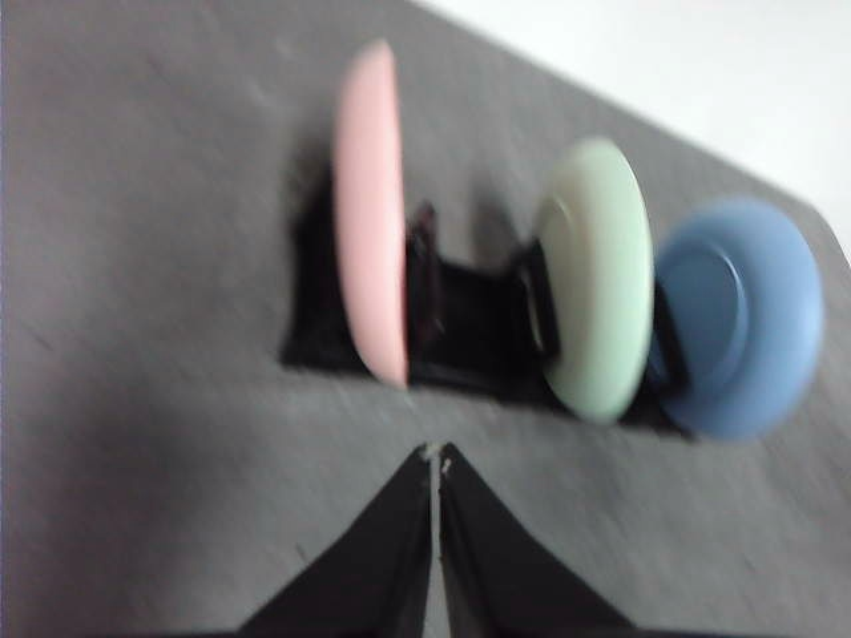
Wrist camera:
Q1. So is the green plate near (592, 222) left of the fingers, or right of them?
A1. right

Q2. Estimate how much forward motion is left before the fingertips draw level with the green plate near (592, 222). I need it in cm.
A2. 25.1

